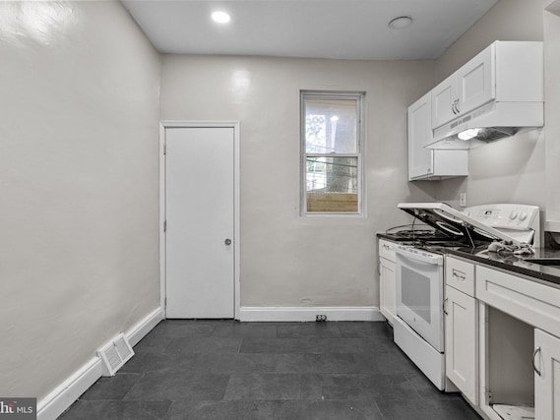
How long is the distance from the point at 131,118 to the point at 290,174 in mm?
1648

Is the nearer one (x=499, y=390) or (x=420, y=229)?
(x=499, y=390)

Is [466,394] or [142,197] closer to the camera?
[466,394]

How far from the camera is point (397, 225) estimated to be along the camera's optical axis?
3.19m

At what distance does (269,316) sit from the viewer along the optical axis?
3.09 meters

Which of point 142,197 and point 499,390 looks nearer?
point 499,390

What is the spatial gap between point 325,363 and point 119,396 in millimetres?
1465

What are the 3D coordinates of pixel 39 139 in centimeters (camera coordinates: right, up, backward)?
(-133, 39, -156)

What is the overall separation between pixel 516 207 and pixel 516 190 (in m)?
0.18

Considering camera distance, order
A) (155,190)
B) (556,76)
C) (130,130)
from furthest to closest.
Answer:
(155,190) → (130,130) → (556,76)

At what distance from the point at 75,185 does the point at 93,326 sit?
3.29ft

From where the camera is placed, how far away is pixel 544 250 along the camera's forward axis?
69.9 inches

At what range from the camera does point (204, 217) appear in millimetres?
3154

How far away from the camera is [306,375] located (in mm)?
2058

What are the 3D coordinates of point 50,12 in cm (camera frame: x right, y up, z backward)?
(-133, 115, -163)

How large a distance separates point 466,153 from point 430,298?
151cm

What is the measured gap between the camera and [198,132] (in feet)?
10.3

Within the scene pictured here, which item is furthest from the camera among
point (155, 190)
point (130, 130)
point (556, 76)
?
point (155, 190)

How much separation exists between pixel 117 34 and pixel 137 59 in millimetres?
312

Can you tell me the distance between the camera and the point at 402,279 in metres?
2.40

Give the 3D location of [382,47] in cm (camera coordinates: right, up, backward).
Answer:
(109, 172, -294)

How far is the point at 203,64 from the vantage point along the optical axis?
3118 mm

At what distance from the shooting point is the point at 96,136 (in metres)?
2.04
